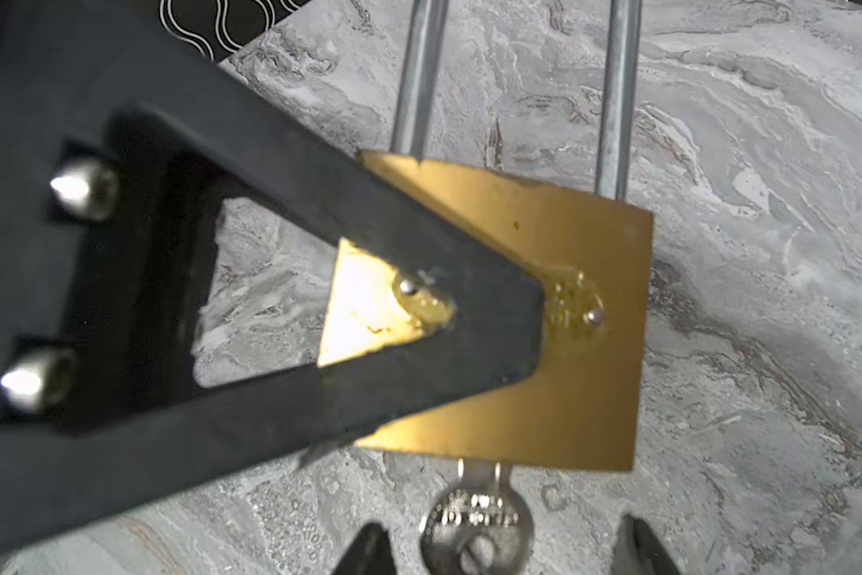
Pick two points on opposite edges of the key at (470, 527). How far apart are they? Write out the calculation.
True size: about 1.9 cm
Edge pixels: (422, 523), (533, 534)
Apparent size = sqrt((533 - 422)^2 + (534 - 523)^2) = 112 px
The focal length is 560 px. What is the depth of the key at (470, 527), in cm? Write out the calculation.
Depth = focal length * true size / apparent size = 560 * 1.9 / 112 = 9.5 cm
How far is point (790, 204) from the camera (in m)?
0.372
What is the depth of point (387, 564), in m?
0.088
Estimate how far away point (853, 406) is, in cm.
29.4
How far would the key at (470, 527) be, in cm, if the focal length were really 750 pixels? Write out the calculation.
Depth = focal length * true size / apparent size = 750 * 1.9 / 112 = 12.7 cm
